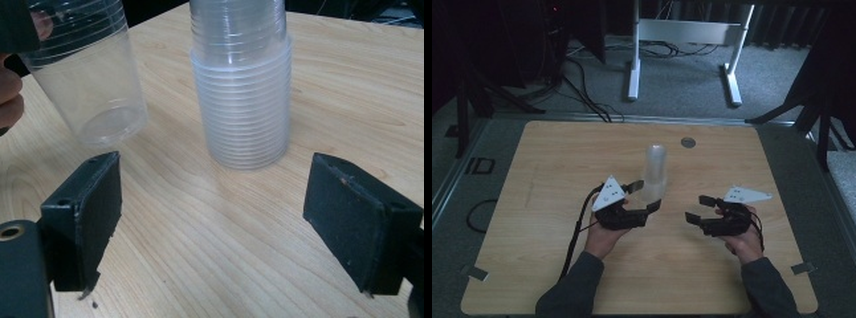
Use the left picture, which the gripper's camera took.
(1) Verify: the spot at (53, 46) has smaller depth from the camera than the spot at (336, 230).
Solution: Nope.
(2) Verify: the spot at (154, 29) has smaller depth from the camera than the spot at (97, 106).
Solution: Nope.
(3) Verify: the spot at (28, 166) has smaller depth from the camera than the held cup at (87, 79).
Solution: Nope.
